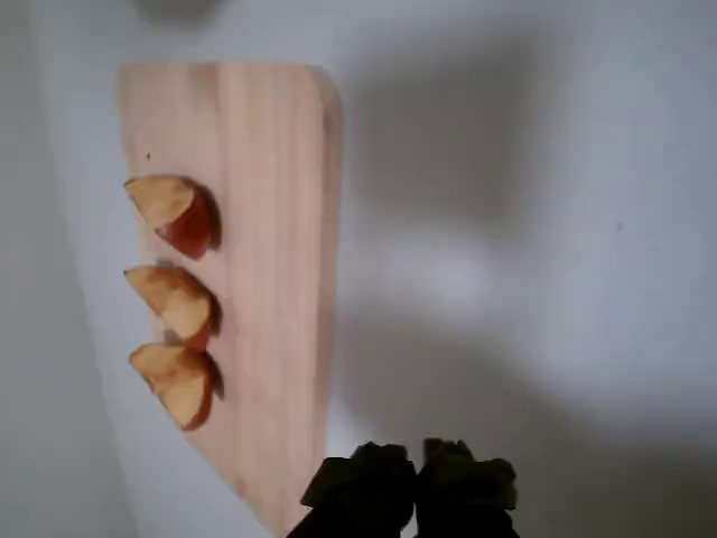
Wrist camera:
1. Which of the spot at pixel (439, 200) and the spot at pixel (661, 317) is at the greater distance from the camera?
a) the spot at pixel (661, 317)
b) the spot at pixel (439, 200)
b
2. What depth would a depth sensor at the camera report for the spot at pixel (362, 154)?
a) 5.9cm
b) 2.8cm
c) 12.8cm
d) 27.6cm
c
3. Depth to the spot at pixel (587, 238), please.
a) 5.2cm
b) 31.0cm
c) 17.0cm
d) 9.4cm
d
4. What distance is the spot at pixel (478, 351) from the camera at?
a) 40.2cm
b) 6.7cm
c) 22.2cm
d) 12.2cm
d
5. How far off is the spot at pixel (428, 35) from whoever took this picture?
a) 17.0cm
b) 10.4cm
b
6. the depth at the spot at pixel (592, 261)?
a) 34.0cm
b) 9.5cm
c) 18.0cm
b
